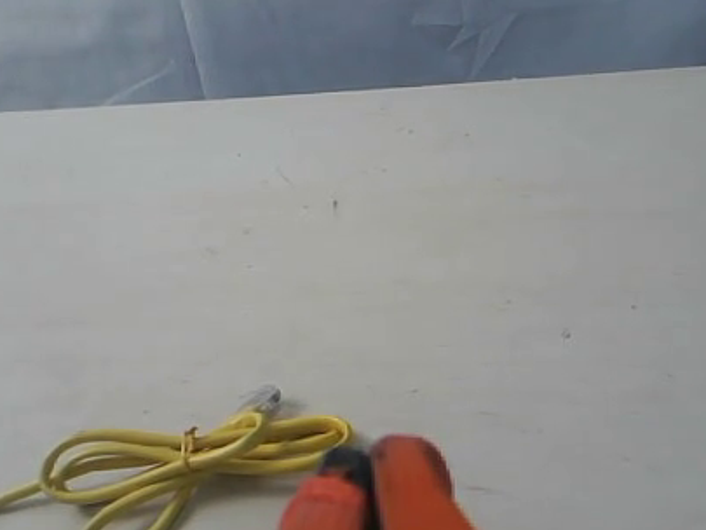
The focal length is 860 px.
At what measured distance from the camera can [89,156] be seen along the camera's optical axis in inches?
24.40

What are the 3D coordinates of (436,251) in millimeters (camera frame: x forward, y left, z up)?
(475, -46, 7)

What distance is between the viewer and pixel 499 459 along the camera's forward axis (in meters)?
0.346

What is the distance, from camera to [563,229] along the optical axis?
0.479m

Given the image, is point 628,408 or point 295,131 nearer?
point 628,408

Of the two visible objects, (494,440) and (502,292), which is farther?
(502,292)

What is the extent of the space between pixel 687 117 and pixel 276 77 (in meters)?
0.376

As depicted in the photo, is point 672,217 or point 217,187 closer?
point 672,217

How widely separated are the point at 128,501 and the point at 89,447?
30 mm

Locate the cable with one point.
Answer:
(183,461)

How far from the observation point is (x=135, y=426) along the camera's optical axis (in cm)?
38.6

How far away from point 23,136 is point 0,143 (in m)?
0.017

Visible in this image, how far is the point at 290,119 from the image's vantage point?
0.638m

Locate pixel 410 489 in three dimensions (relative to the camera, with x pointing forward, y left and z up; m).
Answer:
(0.100, -0.007, -0.026)

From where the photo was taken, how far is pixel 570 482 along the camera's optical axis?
1.094 ft

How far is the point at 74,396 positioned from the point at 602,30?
0.549m

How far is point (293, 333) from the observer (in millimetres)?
428

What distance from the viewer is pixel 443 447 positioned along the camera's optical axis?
0.355 m
